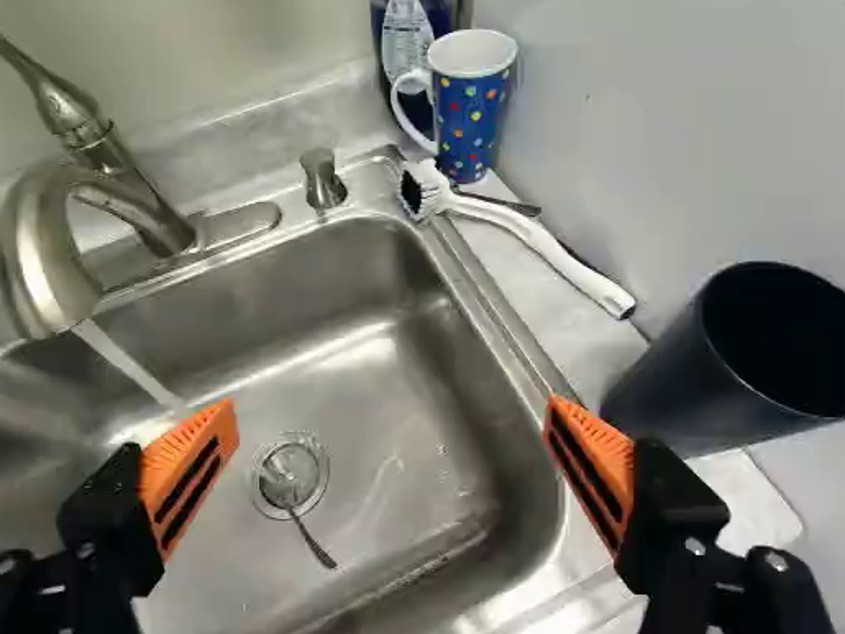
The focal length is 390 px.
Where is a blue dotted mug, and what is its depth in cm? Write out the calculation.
Position in the image: (471, 61)
Endpoints: (393, 88), (500, 112)
Size in pixels = sqrt((500 - 393)^2 + (112 - 88)^2) = 110 px
Real size: about 12.3 cm
Distance = focal length * real size / size in pixels = 390 * 12.3 / 110 = 43.6 cm
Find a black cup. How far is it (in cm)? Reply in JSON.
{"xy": [773, 355], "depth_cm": 23.6}
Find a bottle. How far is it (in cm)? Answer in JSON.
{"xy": [409, 7], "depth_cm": 39.7}
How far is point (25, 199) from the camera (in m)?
0.237
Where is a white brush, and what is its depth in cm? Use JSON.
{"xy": [427, 196], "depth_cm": 43.7}
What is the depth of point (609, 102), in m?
0.319
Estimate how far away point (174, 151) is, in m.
0.475
